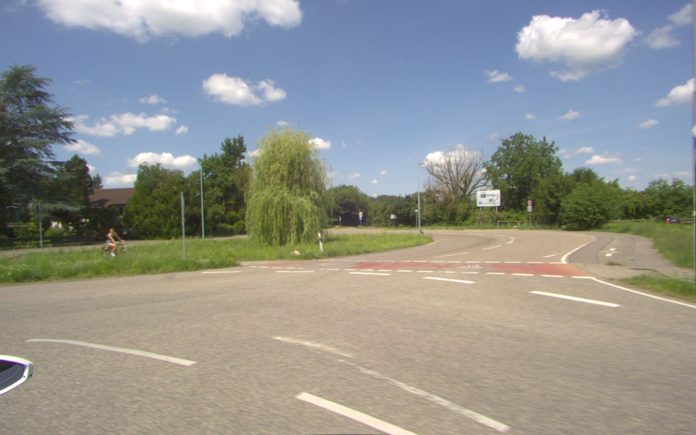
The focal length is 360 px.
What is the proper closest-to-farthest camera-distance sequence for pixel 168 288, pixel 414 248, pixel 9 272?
1. pixel 168 288
2. pixel 9 272
3. pixel 414 248

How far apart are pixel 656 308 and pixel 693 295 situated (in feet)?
4.04

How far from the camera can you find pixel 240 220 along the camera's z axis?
2078 inches

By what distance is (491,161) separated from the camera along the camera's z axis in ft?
207

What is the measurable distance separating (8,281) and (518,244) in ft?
80.7

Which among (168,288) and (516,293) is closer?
(516,293)

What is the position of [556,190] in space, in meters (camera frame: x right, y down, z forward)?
(21.22, -3.33, 36.31)

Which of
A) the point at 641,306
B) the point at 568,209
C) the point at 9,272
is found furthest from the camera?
the point at 568,209

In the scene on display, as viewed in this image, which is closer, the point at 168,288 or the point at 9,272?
the point at 168,288

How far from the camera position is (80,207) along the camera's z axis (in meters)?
33.8

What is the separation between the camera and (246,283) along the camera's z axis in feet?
32.7

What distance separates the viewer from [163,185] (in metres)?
42.1

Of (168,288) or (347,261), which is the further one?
(347,261)

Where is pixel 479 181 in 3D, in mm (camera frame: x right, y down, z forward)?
(24743, -7730, 67310)

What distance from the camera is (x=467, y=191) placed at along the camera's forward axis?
2709 inches

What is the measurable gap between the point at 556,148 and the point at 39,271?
217 feet

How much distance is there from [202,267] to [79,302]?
21.9ft

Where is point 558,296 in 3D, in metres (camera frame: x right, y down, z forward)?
(4.10, 1.36, 6.94)

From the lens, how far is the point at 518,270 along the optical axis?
10.8 metres

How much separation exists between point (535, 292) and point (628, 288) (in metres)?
2.21

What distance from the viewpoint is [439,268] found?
12.0 meters

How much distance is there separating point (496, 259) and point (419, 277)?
583 cm

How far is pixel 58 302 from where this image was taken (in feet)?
25.9
